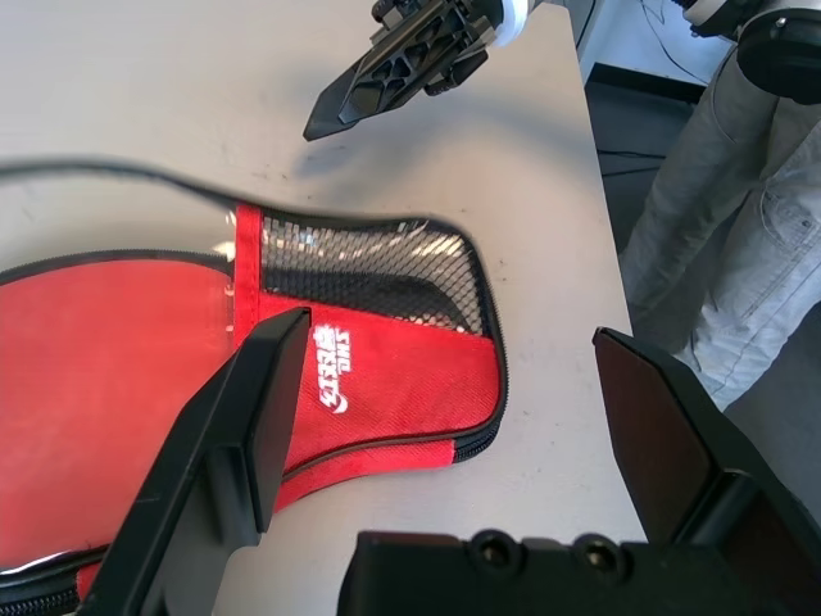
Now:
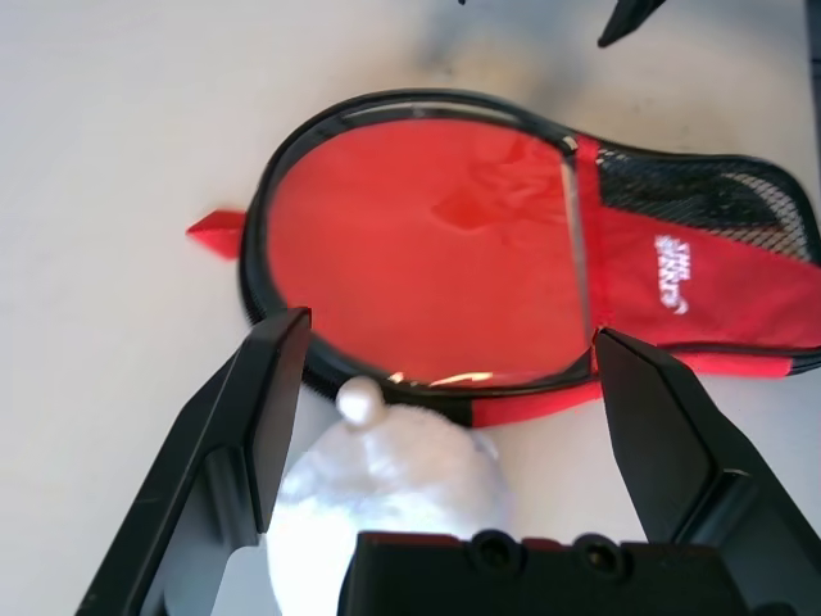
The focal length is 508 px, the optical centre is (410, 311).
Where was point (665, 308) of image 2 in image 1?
[324, 409]
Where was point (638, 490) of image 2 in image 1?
on the gripper
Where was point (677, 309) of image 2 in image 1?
[337, 408]
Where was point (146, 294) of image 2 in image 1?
out of view
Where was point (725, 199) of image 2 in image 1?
[398, 287]
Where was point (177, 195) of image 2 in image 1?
out of view
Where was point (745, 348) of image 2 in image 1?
[408, 436]
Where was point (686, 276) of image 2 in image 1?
[347, 368]
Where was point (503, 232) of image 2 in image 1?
[164, 347]
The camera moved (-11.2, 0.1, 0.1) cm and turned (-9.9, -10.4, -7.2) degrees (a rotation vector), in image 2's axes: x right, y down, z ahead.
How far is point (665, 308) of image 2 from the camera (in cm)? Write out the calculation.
In image 1: (324, 409)
Lens distortion: small
Without the rotation = (324, 409) rotated by (9.9, 10.4, 7.2) degrees = (412, 314)
Parallax in x = 412 - 665 = -253 px
Pixels from centre = 412 - 410 = 2 px
Depth = (focal length * move right - pixels from centre * move ahead) / parallax = (508 * (-11.2) - 2 * 0.1) / (-253) = (-5689.6 - 0.2) / (-253) = -5689.8 / (-253) = 22.5 cm
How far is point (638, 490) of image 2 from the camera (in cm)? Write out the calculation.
In image 1: it moves with the camera, so can't triangulate
Depth by eye ~ 10.1 cm
